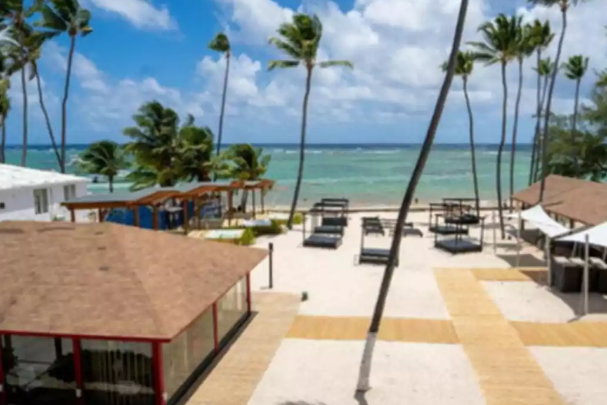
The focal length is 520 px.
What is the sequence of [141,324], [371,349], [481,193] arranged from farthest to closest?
[481,193], [371,349], [141,324]

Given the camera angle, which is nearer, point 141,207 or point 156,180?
point 141,207

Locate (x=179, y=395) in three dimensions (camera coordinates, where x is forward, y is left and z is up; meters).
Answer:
(9.57, 2.27, -3.51)

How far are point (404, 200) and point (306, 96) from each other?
2061 cm

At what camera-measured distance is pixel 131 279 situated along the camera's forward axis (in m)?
9.82

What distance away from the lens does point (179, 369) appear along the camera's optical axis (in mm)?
9729

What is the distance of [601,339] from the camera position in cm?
1241

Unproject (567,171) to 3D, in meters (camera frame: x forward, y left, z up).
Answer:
(36.82, -18.45, 2.19)

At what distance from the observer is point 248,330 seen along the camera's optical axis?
42.9ft

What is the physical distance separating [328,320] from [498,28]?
1820 cm

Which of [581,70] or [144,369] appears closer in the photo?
[144,369]

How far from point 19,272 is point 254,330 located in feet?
18.2

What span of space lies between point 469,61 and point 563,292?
17.6m

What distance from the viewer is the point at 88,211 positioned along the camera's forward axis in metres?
32.2

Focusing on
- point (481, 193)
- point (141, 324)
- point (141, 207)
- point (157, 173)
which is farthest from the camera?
point (481, 193)

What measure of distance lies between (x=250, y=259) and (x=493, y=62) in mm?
18883

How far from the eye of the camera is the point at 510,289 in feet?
55.5

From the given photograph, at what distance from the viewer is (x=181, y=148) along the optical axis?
33689 millimetres

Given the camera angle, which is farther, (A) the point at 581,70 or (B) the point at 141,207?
(A) the point at 581,70

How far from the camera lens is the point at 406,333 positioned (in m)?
12.9

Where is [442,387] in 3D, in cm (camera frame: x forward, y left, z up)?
(996, -262, -349)

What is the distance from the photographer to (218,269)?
1182 cm

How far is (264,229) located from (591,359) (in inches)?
707
